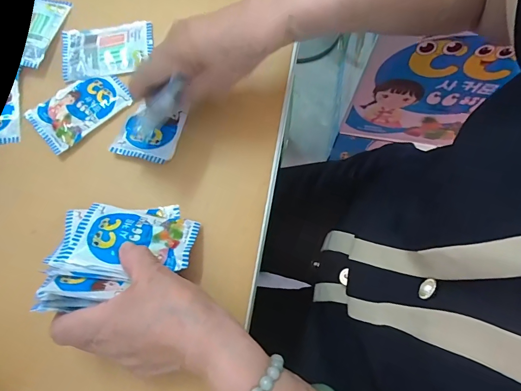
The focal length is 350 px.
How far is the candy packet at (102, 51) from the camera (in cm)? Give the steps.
Edges: (61, 57), (153, 45)
Actual size ≈ 10.6 cm
Size in the image = sqrt((153 - 61)^2 + (57 - 45)^2) = 93 px
Depth = focal length * actual size / size in the image = 350 * 10.6 / 93 = 39.9 cm
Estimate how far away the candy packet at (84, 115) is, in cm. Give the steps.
Edges: (40, 135), (120, 79)
Actual size ≈ 10.6 cm
Size in the image = sqrt((120 - 40)^2 + (135 - 79)^2) = 98 px
Depth = focal length * actual size / size in the image = 350 * 10.6 / 98 = 37.9 cm
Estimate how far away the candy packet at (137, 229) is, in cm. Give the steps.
Edges: (73, 234), (189, 256)
Actual size ≈ 10.7 cm
Size in the image = sqrt((189 - 73)^2 + (256 - 234)^2) = 118 px
Depth = focal length * actual size / size in the image = 350 * 10.7 / 118 = 31.7 cm
